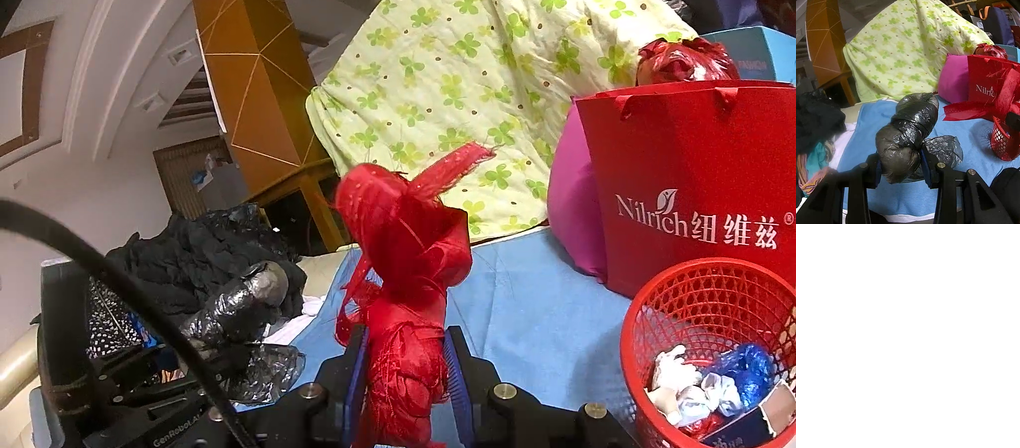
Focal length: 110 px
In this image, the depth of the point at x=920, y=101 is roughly 12.1 cm.
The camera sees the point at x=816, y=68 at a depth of 78.5 cm.
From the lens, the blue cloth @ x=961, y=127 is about 46.4 cm away.
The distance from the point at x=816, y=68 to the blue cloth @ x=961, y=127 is 144.6 cm.
